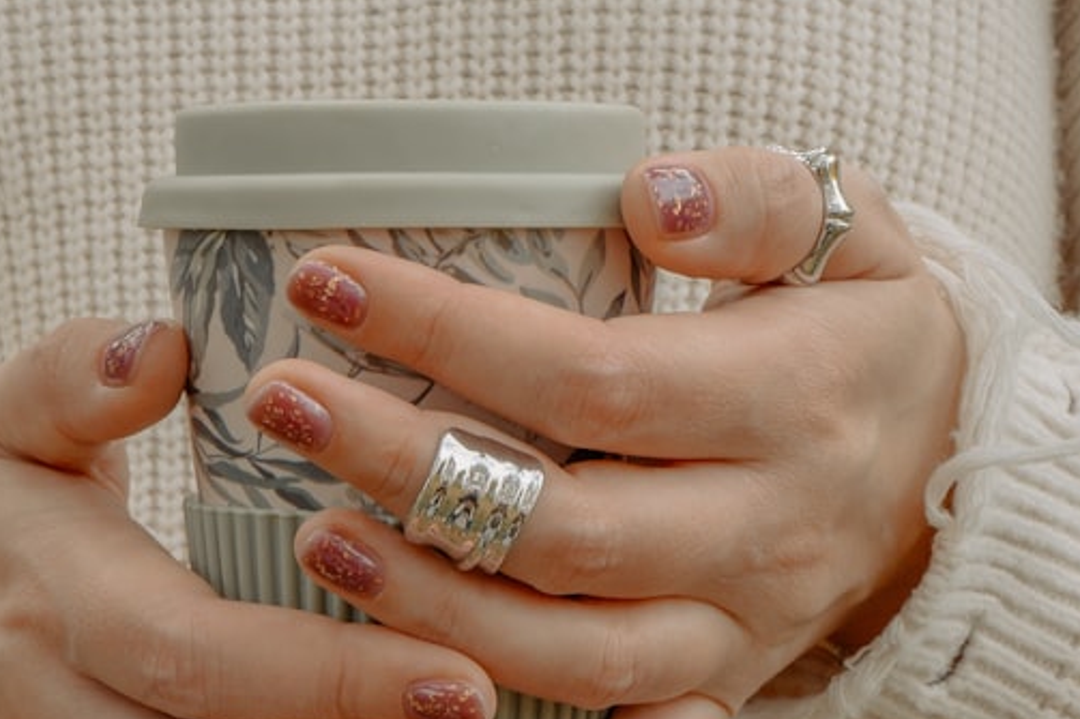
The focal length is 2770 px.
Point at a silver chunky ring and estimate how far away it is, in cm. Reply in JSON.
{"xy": [475, 501], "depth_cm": 48.1}
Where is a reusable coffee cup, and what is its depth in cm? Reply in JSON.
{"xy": [245, 320], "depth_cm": 49.5}
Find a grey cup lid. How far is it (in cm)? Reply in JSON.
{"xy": [398, 166], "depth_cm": 47.5}
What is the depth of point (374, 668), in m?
0.493
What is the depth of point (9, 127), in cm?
72.0
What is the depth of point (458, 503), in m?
0.481
